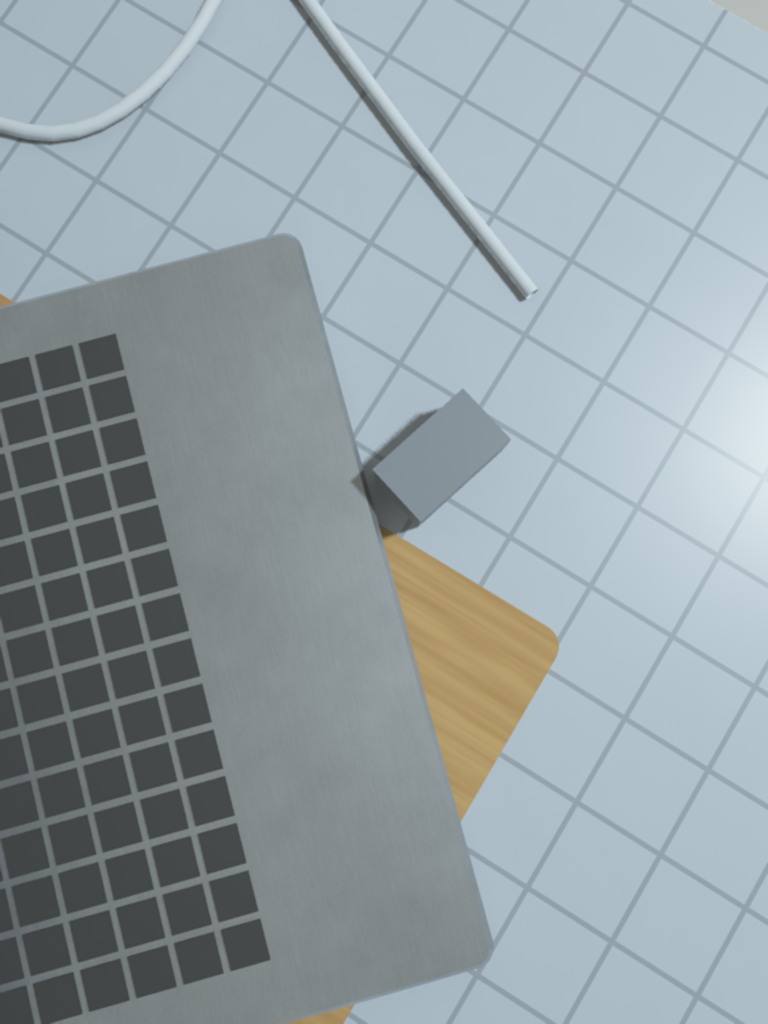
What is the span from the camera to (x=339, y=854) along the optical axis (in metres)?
0.334

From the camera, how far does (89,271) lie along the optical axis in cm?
37.3

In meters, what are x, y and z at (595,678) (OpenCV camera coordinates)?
(0.089, 0.070, 0.354)

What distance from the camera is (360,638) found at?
1.126ft

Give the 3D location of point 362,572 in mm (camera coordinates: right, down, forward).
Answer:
(-9, 25, 346)

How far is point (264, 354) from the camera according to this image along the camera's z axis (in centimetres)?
35.6

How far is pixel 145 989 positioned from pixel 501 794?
160 mm

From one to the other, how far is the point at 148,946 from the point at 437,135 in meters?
0.365

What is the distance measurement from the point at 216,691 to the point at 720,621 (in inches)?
8.42

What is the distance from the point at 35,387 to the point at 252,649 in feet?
0.472

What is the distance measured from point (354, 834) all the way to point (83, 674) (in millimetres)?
127

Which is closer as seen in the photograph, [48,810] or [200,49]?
[48,810]

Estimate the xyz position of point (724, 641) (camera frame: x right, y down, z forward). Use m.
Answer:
(0.145, 0.055, 0.355)

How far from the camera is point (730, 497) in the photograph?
1.188ft

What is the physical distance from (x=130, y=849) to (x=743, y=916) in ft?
0.824

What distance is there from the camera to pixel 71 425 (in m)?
0.351

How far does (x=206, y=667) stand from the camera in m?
0.342

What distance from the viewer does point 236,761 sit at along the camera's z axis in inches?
13.30

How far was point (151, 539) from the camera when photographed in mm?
346

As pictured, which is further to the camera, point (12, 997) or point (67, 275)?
point (67, 275)

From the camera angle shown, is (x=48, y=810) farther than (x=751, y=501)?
No
